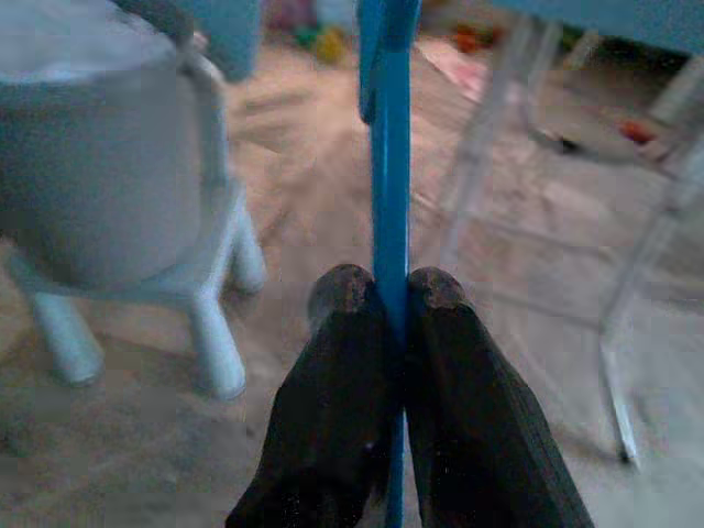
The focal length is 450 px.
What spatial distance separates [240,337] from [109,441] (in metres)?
0.289

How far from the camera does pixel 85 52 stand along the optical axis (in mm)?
420

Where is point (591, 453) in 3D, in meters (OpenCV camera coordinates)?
(0.441, 0.360, 0.821)

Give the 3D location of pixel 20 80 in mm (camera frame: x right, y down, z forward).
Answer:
(-269, -144, 356)

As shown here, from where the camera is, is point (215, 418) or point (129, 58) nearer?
point (129, 58)

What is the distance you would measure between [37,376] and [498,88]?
3.162 feet

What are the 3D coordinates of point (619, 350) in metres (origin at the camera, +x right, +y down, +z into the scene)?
(0.594, 0.203, 0.988)

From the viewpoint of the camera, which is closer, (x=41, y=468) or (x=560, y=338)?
(x=41, y=468)

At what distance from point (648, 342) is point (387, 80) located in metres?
1.168

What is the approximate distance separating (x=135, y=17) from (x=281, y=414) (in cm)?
63.4

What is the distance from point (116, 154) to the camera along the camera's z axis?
0.454 metres

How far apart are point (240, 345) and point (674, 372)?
933mm

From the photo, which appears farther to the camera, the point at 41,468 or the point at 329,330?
the point at 41,468

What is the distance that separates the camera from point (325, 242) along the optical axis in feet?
3.679

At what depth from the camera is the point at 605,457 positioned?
822 millimetres

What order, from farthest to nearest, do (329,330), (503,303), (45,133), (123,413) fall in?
(503,303)
(123,413)
(45,133)
(329,330)

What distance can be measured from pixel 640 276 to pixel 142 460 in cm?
93.2

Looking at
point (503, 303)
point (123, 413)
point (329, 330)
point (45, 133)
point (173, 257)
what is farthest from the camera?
point (503, 303)

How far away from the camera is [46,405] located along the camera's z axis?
80.9cm

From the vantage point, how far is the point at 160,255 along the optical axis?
60.9cm

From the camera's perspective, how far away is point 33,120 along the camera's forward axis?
1.259ft

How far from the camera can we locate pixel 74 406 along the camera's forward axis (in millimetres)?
809

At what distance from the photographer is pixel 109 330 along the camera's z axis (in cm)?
89.5
